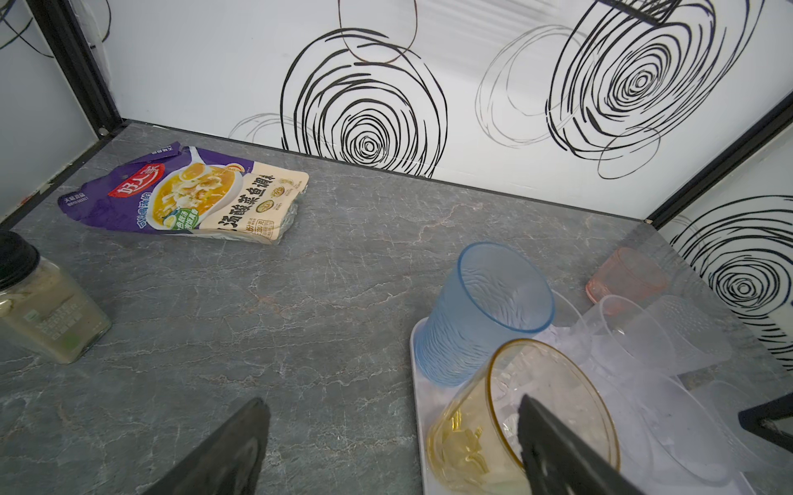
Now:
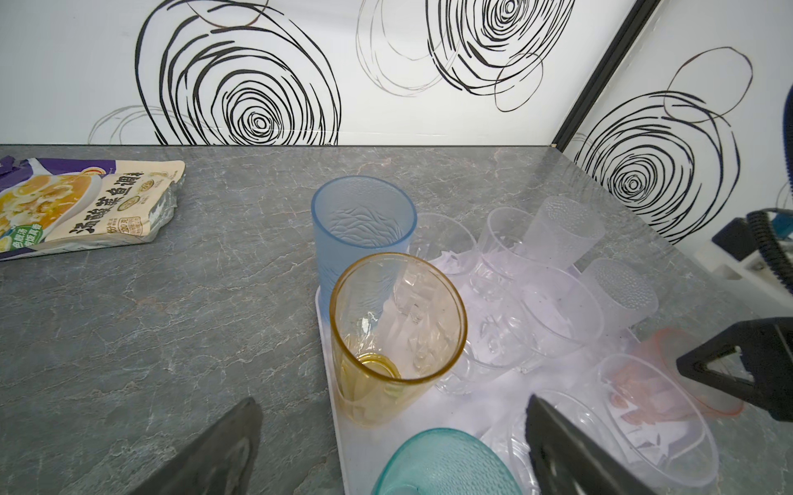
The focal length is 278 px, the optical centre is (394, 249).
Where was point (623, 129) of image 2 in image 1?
[741, 225]
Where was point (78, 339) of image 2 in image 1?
[212, 322]
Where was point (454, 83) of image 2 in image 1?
[561, 142]
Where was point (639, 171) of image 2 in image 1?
[755, 276]
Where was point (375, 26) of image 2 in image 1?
[500, 80]
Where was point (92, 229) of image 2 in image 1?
[235, 224]
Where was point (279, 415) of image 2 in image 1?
[369, 449]
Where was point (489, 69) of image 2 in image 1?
[601, 135]
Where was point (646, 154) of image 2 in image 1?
[768, 261]
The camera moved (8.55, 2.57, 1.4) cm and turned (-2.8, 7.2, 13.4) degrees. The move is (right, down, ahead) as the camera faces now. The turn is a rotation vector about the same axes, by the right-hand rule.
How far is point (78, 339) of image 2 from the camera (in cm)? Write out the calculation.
In image 1: (212, 322)
Lens distortion: small
With the camera's turn undone = (212, 322) rotated by (2.8, -7.2, -13.4) degrees = (184, 361)
Shift in x = 184 - 78 = 106 px
Pixels from centre = 184 - 394 = -210 px
Depth = (focal length * move right - pixels from centre * move ahead) / shift = (278 * 8.55 - (-210) * 1.4) / 106 = (2376.9 - (-294)) / 106 = 2670.9 / 106 = 25.2 cm
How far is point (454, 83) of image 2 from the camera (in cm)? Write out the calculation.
In image 1: (561, 142)
Lens distortion: small, but non-square pixels can throw off triangulation
Depth by eye: about 58.5 cm
